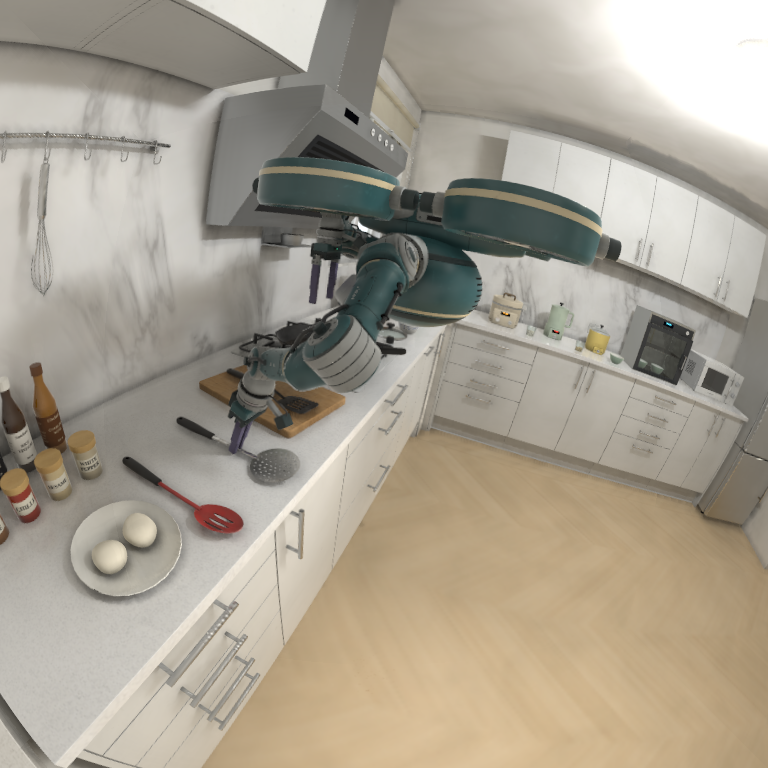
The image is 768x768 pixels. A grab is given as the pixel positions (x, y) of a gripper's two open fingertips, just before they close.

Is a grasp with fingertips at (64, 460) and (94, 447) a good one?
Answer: No

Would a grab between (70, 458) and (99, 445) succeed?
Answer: Yes

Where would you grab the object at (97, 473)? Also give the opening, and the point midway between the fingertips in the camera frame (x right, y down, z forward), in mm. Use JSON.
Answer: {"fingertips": [[68, 457], [101, 445]], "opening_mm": 80, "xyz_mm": [-588, 133, 522]}

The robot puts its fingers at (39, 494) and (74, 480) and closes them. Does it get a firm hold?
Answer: No

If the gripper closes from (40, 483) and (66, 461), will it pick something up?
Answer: Yes

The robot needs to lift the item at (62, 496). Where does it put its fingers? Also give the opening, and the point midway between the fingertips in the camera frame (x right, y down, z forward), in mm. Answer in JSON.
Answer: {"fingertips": [[35, 478], [68, 463]], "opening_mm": 78, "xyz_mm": [-617, 162, 448]}

